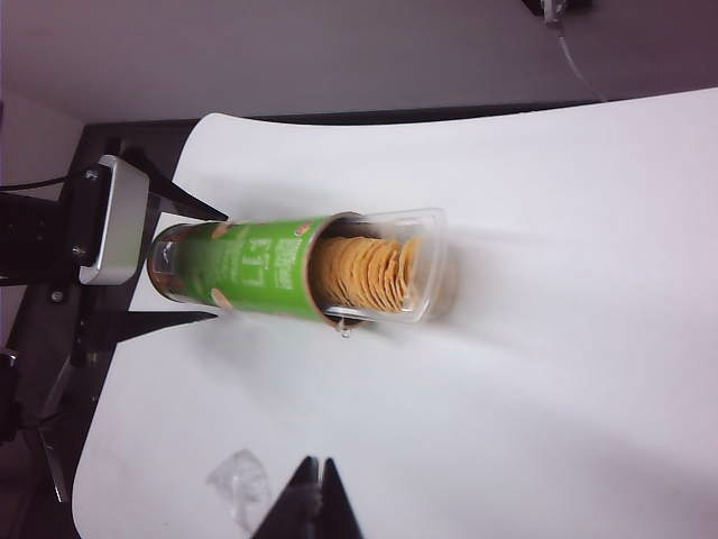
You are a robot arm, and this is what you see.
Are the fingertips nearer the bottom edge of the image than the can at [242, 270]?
Yes.
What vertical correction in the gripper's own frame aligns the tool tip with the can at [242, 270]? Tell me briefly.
You'd move 3.6 in down.
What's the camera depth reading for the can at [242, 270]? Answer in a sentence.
The distance from the camera to the can at [242, 270] is 12.9 in.
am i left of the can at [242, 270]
no
